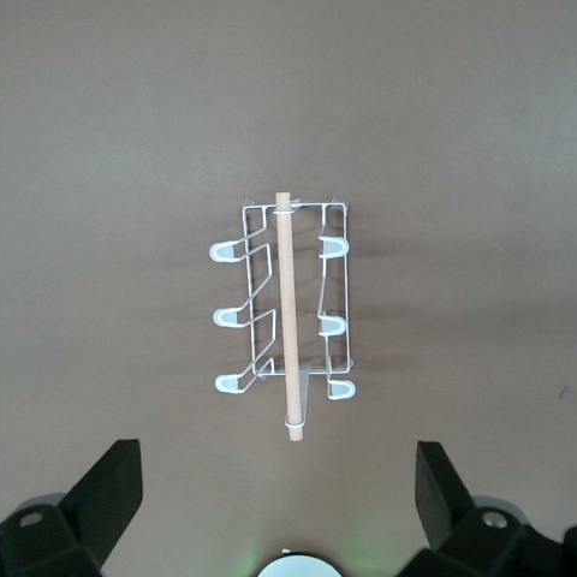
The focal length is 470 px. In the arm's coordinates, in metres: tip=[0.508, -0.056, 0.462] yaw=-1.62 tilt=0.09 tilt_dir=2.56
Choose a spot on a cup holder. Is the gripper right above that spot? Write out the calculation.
Cup holder: pixel (286, 307)
Spot straight below the gripper: (315, 284)
Error right in the picture ≈ -0.023 m
Error up in the picture ≈ 0.003 m
Picture right, in the arm's axes = (cos(yaw), sin(yaw)) = (cos(-1.62), sin(-1.62)) = (-0.049, -0.999)
Picture up, in the arm's axes = (-sin(yaw), cos(yaw)) = (0.999, -0.049)
Move = error right * picture right + error up * picture up = -0.023 * (-0.049, -0.999) + 0.003 * (0.999, -0.049) = (0.004, 0.023) m
Target = tip + move = (0.508, -0.056) + (0.004, 0.023) = (0.512, -0.033) m
Distance to move = sqrt(0.004^2 + 0.023^2) = 0.023 m
Lined up (within 0.02 m)? 0.023 >= 0.02, so no
